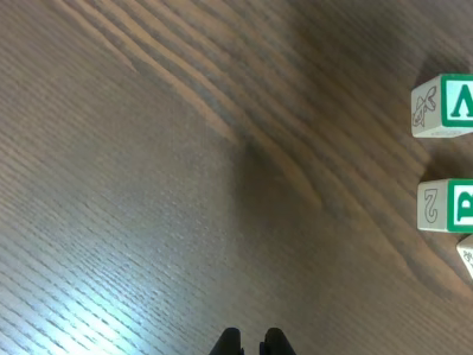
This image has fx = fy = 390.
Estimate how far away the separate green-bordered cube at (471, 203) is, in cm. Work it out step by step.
Real size: about 3.0 cm
Edge pixels: (471, 179), (471, 232)
Apparent size = 232 - 179 = 53 px
Depth = focal length * real size / apparent size = 390 * 3.0 / 53 = 22.1 cm
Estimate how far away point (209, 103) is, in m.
0.23
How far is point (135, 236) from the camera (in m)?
0.22
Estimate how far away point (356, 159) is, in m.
0.24
